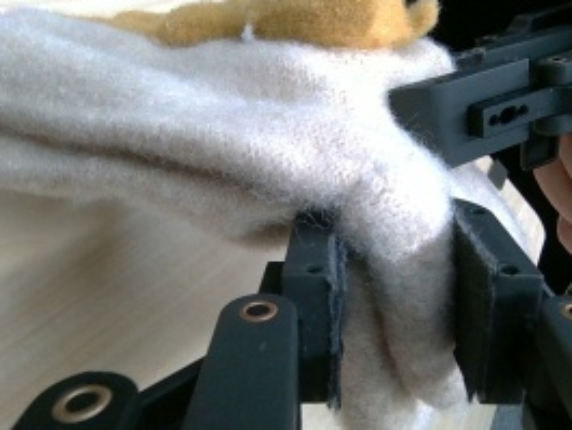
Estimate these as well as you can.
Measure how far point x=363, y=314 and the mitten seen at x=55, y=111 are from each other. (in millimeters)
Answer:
89
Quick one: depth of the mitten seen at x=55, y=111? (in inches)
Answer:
4.8
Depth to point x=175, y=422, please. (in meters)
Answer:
0.065
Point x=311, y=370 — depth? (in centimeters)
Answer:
7.7
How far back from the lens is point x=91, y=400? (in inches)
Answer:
2.3
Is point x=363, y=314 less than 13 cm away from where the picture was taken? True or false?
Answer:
True.
